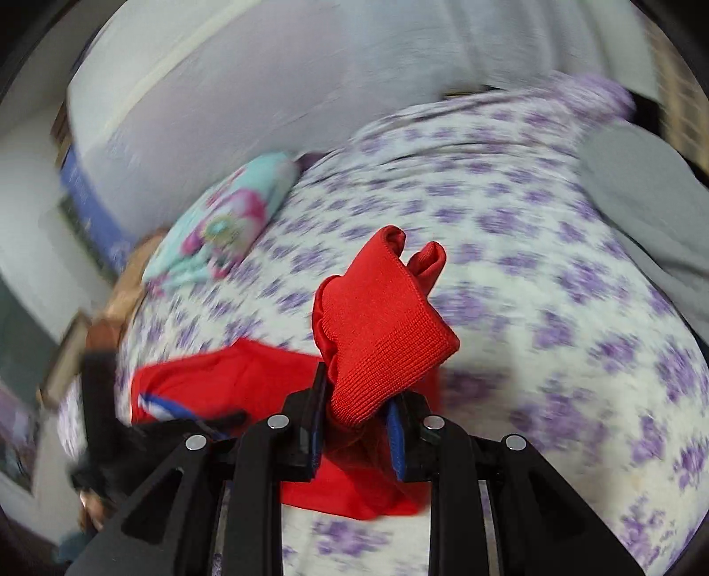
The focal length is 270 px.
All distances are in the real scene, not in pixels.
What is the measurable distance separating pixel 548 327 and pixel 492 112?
0.534 meters

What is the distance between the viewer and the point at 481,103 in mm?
470

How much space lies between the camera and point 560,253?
0.878 ft

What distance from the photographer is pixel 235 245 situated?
520 millimetres

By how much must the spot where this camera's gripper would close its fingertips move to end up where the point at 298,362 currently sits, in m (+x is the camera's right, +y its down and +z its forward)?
(-0.067, 0.033, 0.178)

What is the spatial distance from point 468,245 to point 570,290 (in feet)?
0.495

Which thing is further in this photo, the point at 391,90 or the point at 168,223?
the point at 168,223

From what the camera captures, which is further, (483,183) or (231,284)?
(231,284)

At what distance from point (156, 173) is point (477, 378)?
1140 mm

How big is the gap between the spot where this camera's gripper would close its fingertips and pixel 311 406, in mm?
46

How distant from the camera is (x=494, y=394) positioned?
207 millimetres

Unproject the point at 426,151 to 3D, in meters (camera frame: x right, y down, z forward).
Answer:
(0.157, -0.337, 0.532)

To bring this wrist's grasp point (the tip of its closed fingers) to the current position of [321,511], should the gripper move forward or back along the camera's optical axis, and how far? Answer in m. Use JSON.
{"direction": "forward", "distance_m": 0.048}

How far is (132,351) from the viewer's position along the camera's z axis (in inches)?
20.08

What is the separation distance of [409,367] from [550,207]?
0.400 metres

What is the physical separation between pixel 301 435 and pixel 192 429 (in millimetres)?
205

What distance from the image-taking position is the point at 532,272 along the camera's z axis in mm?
271

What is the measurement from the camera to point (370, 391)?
0.091m

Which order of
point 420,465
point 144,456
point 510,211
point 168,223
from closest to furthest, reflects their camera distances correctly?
1. point 420,465
2. point 144,456
3. point 510,211
4. point 168,223

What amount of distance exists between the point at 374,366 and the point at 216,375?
1.114 feet

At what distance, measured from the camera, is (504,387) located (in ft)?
0.678

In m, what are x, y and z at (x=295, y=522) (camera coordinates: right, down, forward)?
(-0.054, 0.198, 0.183)

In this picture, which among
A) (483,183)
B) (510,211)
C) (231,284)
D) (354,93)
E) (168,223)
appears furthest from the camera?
(168,223)

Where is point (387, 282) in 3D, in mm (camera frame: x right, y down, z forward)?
(12, -7, 101)

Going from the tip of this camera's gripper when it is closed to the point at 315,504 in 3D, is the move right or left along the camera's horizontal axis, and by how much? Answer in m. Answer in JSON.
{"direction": "left", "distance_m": 0.035}

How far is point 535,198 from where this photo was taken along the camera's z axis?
344 mm
